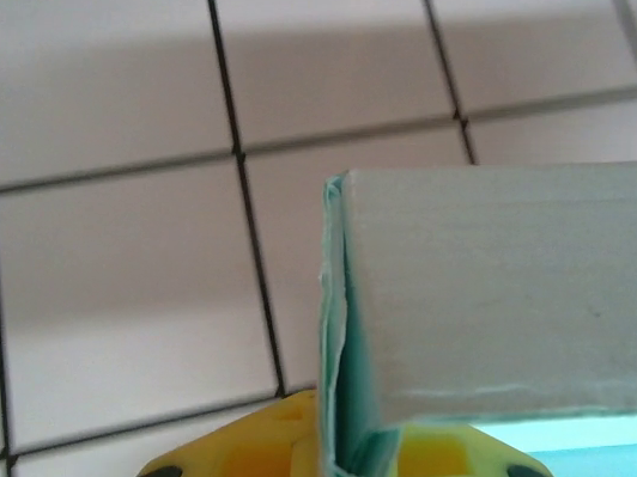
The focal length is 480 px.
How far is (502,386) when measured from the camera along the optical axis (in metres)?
0.050

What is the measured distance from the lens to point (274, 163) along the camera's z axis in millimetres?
201

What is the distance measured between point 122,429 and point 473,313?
0.531ft

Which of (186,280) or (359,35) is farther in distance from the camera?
(359,35)

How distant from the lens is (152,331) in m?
0.182

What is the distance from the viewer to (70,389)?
176mm

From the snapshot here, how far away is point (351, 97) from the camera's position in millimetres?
210

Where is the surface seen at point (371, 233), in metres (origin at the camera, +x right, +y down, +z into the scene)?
(0.007, -0.001, 0.062)

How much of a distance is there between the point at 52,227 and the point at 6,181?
27 mm

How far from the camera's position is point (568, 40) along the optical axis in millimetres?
225

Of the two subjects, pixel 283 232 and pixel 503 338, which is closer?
pixel 503 338

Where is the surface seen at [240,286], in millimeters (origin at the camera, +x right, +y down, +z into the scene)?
(-31, 19, 189)

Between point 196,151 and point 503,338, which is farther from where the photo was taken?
point 196,151

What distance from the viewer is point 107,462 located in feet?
0.563

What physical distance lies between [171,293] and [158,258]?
0.015 m

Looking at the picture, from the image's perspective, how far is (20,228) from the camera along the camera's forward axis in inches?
7.36

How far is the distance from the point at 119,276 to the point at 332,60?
0.426 feet

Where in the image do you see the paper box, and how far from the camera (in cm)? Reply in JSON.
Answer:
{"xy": [523, 289], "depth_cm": 5.8}
